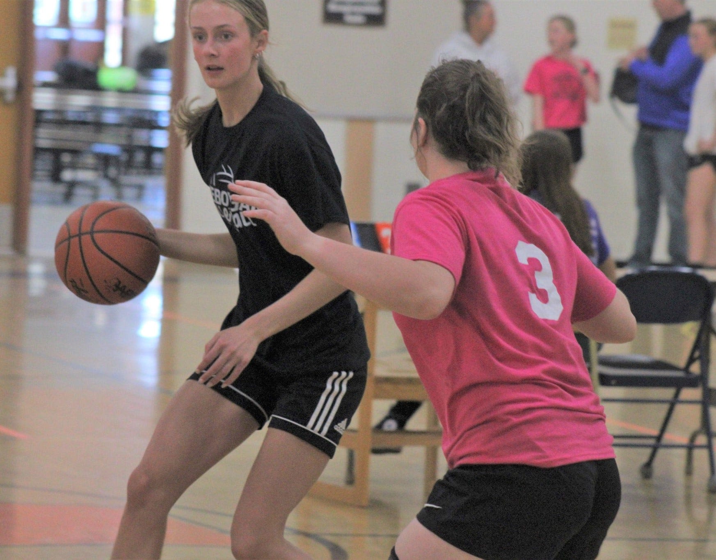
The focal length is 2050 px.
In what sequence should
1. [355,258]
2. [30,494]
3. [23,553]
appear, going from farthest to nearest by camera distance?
[30,494], [23,553], [355,258]

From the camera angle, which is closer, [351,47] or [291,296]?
[291,296]

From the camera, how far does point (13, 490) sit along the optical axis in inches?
294

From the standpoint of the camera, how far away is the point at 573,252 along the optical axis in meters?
3.80

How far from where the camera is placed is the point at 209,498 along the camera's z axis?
7637 millimetres

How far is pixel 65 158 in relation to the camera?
32.8 metres

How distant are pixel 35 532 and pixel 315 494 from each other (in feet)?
5.18

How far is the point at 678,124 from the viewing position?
1755 cm

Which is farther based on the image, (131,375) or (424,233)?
(131,375)

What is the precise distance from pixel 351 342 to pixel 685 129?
1305 cm

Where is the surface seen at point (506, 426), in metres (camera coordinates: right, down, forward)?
(0.25, 0.25, 3.46)

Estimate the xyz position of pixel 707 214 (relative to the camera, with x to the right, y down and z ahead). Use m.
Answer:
(2.94, -0.55, 17.28)

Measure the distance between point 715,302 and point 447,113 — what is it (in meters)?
12.2

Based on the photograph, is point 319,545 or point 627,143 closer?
point 319,545

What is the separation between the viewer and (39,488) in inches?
297

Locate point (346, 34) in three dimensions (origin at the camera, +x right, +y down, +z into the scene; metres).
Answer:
(-0.11, -2.41, 20.16)

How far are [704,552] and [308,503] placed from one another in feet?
5.05

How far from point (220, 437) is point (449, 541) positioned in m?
1.44

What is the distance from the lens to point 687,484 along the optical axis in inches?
346

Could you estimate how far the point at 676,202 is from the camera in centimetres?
1775

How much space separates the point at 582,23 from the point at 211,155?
630 inches

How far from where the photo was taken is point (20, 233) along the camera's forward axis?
19.8m

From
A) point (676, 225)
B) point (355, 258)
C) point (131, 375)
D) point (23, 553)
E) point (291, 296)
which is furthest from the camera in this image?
point (676, 225)
